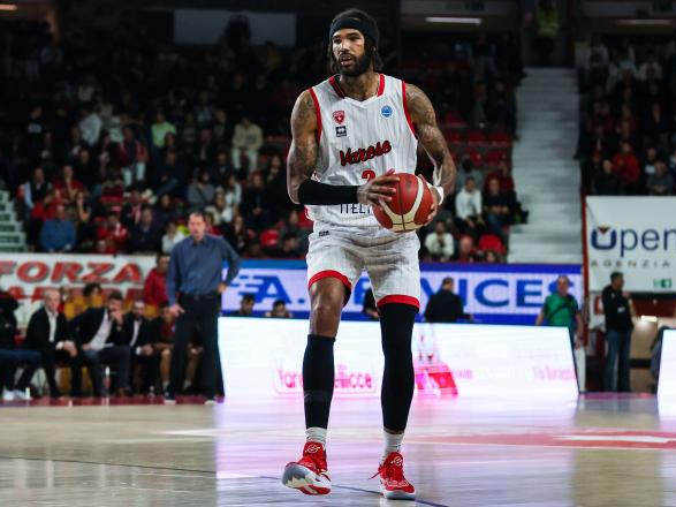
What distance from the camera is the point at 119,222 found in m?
25.6

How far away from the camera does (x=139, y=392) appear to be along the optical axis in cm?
2103

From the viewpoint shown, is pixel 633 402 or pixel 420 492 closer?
pixel 420 492

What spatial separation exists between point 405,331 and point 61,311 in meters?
14.5

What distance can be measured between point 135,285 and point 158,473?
16205 mm

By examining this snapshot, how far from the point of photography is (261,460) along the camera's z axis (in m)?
8.42

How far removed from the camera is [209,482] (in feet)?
22.6

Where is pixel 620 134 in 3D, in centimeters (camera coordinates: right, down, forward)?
(583, -246, 3066)

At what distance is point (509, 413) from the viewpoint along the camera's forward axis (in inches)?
584

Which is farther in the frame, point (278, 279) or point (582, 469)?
point (278, 279)

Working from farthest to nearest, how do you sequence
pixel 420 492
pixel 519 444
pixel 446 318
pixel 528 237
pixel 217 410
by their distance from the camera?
pixel 528 237
pixel 446 318
pixel 217 410
pixel 519 444
pixel 420 492

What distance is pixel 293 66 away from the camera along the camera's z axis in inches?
1318

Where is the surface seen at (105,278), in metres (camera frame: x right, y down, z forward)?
(-3.66, 0.39, 23.40)

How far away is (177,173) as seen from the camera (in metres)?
27.8

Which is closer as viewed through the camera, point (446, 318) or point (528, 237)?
point (446, 318)

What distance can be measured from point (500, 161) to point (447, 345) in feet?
37.3

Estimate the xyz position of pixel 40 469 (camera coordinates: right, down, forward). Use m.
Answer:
(-1.53, 1.11, 7.66)

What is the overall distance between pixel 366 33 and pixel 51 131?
22786 millimetres

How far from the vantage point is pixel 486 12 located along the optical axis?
3875cm

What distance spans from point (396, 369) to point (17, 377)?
1399cm

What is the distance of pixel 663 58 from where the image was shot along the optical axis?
34148 mm

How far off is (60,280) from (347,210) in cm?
1669

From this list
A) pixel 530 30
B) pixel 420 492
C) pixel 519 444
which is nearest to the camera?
pixel 420 492
